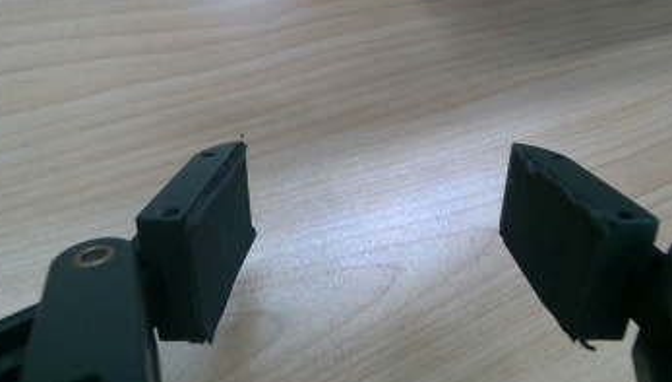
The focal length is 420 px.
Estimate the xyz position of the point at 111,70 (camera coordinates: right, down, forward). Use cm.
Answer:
(-8.5, -4.6, 16.0)

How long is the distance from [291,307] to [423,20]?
0.150m

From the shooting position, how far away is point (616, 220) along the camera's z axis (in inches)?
2.68

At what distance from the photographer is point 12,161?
137 millimetres

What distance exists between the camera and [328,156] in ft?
0.507

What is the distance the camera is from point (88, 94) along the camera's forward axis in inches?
6.05

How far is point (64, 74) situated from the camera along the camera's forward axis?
15.7 cm

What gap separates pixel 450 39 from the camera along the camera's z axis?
197 mm

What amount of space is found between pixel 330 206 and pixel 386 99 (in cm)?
5.6

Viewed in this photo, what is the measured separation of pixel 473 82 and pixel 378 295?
0.108 m

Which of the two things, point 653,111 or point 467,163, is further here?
point 653,111

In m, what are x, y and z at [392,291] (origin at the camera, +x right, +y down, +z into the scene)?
(0.018, 0.032, 0.132)

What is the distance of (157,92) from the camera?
159 mm

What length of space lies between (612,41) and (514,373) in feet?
0.615

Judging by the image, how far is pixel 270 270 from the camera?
131 millimetres

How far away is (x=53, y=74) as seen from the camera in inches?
6.15

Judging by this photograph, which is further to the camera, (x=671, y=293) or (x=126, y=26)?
(x=126, y=26)

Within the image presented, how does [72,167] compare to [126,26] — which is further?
[126,26]

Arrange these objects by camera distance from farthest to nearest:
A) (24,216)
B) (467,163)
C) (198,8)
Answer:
(198,8)
(467,163)
(24,216)

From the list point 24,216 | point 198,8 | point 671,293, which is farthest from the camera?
point 198,8

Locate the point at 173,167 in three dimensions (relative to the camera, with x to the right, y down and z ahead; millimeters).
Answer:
(-55, -8, 144)

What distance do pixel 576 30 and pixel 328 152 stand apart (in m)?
0.160

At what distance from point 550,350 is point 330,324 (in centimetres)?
6.9
